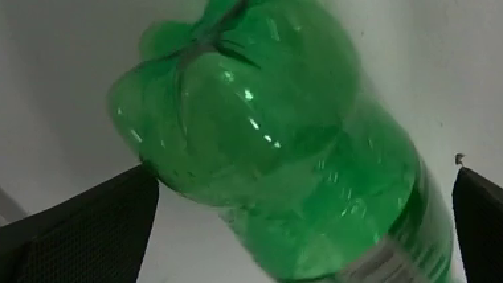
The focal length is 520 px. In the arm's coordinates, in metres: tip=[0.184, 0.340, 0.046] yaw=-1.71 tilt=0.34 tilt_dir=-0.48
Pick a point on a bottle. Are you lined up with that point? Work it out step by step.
Bottle: pixel (298, 193)
Spot straight below the gripper: (302, 179)
Offset right in the image ≈ -0.003 m
Offset up in the image ≈ 0.012 m, ignoring height (the point only appears below the landing spot because of the viewpoint)
Image right, in the arm's axes = (cos(yaw), sin(yaw)) = (cos(-1.71), sin(-1.71)) = (-0.139, -0.990)
Image up, in the arm's axes = (-sin(yaw), cos(yaw)) = (0.990, -0.139)
Move = offset right × image right + offset up × image up = -0.003 × (-0.139, -0.990) + 0.012 × (0.990, -0.139) = (0.012, 0.001) m
Target = tip + move = (0.184, 0.340) + (0.012, 0.001) = (0.196, 0.341) m
Distance to move = √(0.012² + 0.001²) = 0.012 m
Lined up (within 0.02 m)? 0.012 < 0.02, so yes
